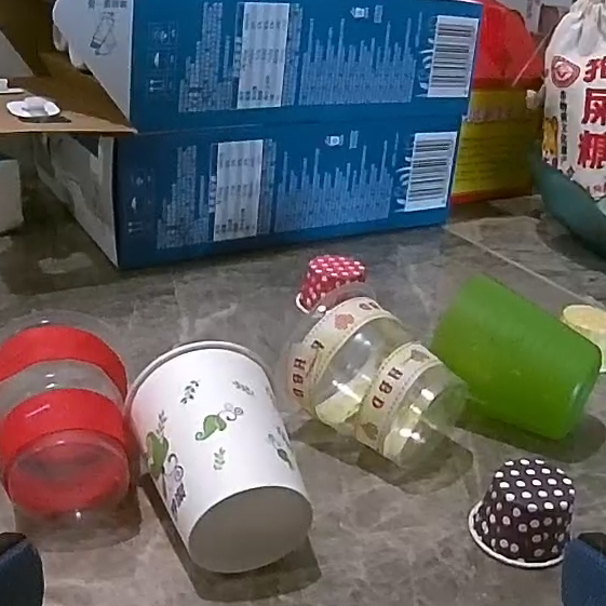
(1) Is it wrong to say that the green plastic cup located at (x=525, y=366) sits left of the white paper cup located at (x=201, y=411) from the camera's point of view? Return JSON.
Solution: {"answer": "yes"}
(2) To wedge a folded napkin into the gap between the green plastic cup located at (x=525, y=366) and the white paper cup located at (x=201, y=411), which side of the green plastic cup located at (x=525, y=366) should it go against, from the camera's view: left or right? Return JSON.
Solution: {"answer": "left"}
